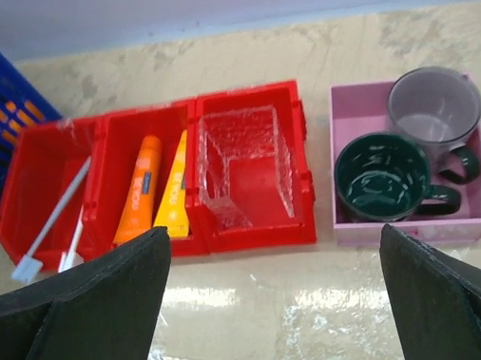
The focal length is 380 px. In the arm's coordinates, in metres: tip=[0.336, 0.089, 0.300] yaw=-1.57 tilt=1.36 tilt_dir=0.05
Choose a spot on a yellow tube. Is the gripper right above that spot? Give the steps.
Yellow tube: at (176, 198)
Going straight down, the gripper lands at: (331, 324)
Offset right in the picture ≈ -0.165 m
Offset up in the picture ≈ 0.137 m
Picture right, in the arm's axes = (cos(yaw), sin(yaw)) = (cos(-1.57), sin(-1.57)) = (0.001, -1.000)
Picture up, in the arm's axes = (-sin(yaw), cos(yaw)) = (1.000, 0.001)
Move = offset right × picture right + offset up × picture up = -0.165 × (0.001, -1.000) + 0.137 × (1.000, 0.001) = (0.137, 0.165) m
New position = tip + move = (0.336, 0.089) + (0.137, 0.165) = (0.473, 0.254) m
Length of the move = √(0.137² + 0.165²) = 0.214 m
Lined up (within 0.02 m)? 0.214 ≥ 0.02, so no
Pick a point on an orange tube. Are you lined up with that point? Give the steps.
Orange tube: at (139, 192)
Going straight down, the gripper lands at: (331, 324)
Offset right in the picture ≈ -0.213 m
Offset up in the picture ≈ 0.148 m
Picture right, in the arm's axes = (cos(yaw), sin(yaw)) = (cos(-1.57), sin(-1.57)) = (0.001, -1.000)
Picture up, in the arm's axes = (-sin(yaw), cos(yaw)) = (1.000, 0.001)
Move = offset right × picture right + offset up × picture up = -0.213 × (0.001, -1.000) + 0.148 × (1.000, 0.001) = (0.148, 0.213) m
New position = tip + move = (0.336, 0.089) + (0.148, 0.213) = (0.484, 0.302) m
Length of the move = √(0.148² + 0.213²) = 0.259 m
Lined up (within 0.02 m)? 0.259 ≥ 0.02, so no
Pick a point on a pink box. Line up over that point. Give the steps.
Pink box: at (346, 126)
Going straight down, the gripper lands at: (331, 324)
Offset right in the picture ≈ 0.036 m
Offset up in the picture ≈ 0.233 m
Picture right, in the arm's axes = (cos(yaw), sin(yaw)) = (cos(-1.57), sin(-1.57)) = (0.001, -1.000)
Picture up, in the arm's axes = (-sin(yaw), cos(yaw)) = (1.000, 0.001)
Move = offset right × picture right + offset up × picture up = 0.036 × (0.001, -1.000) + 0.233 × (1.000, 0.001) = (0.233, -0.036) m
New position = tip + move = (0.336, 0.089) + (0.233, -0.036) = (0.569, 0.053) m
Length of the move = √(0.233² + (-0.036)²) = 0.236 m
Lined up already (within 0.02 m)? 0.236 ≥ 0.02, so no
